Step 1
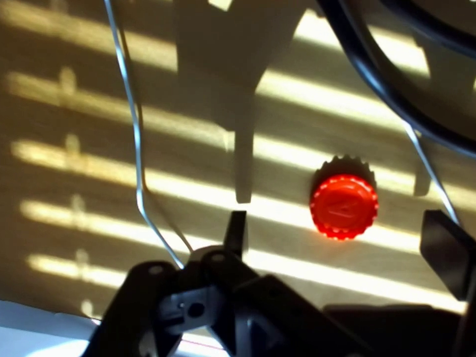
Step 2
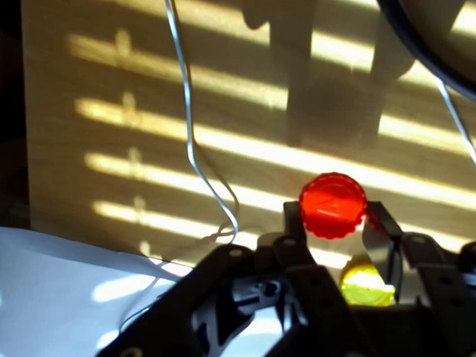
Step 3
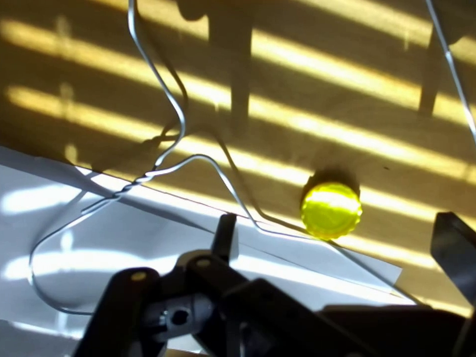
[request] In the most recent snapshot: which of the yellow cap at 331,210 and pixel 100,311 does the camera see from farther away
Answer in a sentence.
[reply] Comparing the yellow cap at 331,210 with pixel 100,311, the object at greater depth is the yellow cap at 331,210.
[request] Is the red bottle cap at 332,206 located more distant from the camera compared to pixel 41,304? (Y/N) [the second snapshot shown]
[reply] N
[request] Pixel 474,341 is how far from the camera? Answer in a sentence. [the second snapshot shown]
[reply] From the look of it, pixel 474,341 is 7.0 cm from the camera.
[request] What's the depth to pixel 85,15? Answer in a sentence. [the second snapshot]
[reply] The picture puts pixel 85,15 at a depth of 16.9 cm.
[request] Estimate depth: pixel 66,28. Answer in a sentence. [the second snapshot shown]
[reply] Relative to the camera, pixel 66,28 sits at a depth of 17.2 cm.
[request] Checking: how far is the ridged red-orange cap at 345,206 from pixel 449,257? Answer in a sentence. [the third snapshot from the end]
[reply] The distance of the ridged red-orange cap at 345,206 from pixel 449,257 is about 4.7 cm.
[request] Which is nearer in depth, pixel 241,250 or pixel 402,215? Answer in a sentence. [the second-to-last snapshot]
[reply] Of pixel 241,250 and pixel 402,215, the lower depth value goes to pixel 241,250.
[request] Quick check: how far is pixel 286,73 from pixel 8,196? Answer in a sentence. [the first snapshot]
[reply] Measured point to point, pixel 286,73 and pixel 8,196 are 13.8 cm apart.
